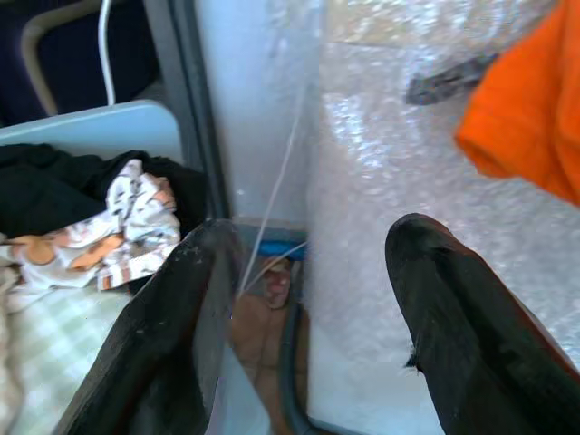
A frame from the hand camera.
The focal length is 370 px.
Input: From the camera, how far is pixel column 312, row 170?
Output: 0.341 m
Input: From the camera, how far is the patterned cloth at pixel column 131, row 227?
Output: 0.322 m
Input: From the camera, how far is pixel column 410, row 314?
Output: 0.088 m
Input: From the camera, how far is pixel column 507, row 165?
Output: 0.211 m
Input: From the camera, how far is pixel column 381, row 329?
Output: 0.382 m
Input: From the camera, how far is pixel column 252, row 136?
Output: 0.892 m
